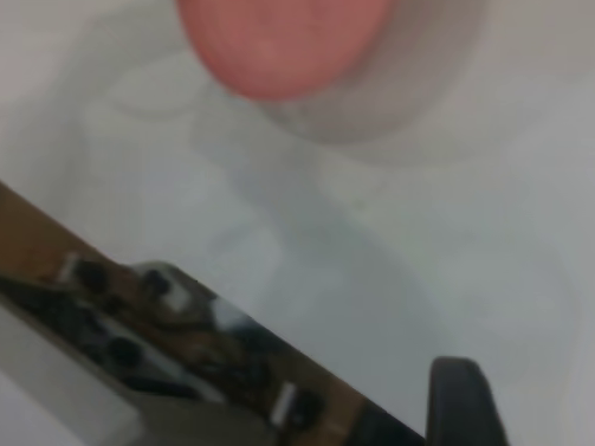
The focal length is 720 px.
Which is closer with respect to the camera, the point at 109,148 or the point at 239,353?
the point at 109,148

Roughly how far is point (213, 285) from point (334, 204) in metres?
0.107

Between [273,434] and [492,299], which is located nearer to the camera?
[492,299]

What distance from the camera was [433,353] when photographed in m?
0.414

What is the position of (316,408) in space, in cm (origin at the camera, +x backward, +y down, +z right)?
(-137.5, 35.6, 3.6)

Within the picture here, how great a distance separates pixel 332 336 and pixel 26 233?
1.407m

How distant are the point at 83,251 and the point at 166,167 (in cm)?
108.7

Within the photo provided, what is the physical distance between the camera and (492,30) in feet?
1.479

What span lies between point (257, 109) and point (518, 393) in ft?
0.895

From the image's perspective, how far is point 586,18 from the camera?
1.386 ft

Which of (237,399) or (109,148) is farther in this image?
(237,399)

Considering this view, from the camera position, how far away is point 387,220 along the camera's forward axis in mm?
453

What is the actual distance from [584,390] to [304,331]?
17.1 centimetres

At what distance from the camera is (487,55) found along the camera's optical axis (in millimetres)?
448

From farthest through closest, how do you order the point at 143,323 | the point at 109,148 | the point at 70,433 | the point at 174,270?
the point at 143,323 > the point at 70,433 > the point at 109,148 > the point at 174,270

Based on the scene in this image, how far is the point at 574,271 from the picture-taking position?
0.386 meters

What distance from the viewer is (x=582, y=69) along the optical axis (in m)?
0.415

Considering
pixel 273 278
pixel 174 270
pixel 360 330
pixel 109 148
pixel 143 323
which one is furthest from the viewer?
pixel 143 323

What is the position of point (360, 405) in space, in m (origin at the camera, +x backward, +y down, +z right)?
(-1.326, 0.337, 0.116)

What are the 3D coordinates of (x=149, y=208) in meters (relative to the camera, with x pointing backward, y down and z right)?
(-0.563, -0.011, -0.115)

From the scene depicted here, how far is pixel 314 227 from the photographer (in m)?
0.480

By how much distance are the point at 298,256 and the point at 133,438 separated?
0.623 meters

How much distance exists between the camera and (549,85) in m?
0.422
